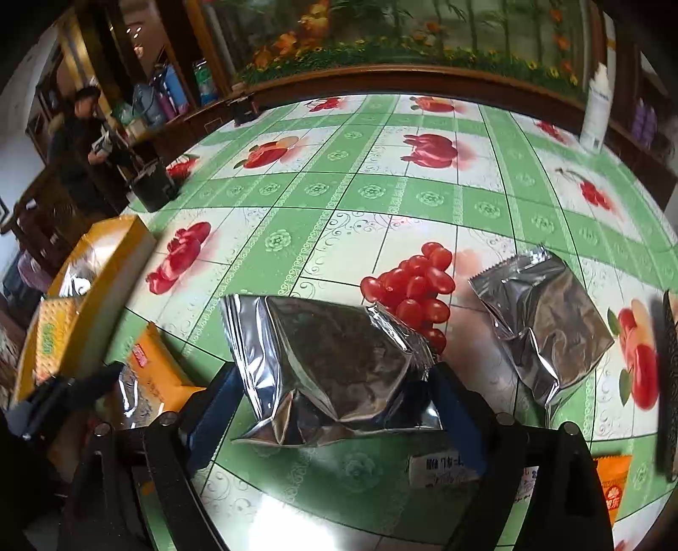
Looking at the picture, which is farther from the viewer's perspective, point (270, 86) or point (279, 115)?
point (270, 86)

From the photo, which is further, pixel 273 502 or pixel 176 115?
pixel 176 115

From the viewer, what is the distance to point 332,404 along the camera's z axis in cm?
8.5

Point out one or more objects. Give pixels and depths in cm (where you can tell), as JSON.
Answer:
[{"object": "small orange packet", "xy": [612, 487]}, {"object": "silver foil packet", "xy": [331, 360], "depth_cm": 9.3}, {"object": "person", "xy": [81, 143]}]

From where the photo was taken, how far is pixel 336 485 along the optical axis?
0.319ft

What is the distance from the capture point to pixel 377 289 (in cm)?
15.3

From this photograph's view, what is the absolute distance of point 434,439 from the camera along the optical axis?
101mm

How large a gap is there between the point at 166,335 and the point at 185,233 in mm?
121

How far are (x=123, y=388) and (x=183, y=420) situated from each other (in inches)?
3.92

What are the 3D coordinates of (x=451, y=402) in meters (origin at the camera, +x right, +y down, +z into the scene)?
(0.042, 0.040, 0.081)

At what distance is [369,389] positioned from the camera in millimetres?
91

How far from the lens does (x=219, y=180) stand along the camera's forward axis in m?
0.288

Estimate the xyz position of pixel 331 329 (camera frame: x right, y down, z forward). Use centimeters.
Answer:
(-0.1, 1.4, 10.0)

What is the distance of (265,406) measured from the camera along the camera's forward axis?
86 mm

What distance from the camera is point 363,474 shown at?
0.099 metres

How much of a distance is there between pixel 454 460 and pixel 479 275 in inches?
3.58

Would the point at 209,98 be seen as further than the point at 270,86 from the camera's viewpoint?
Yes

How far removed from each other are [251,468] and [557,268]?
7.71 inches
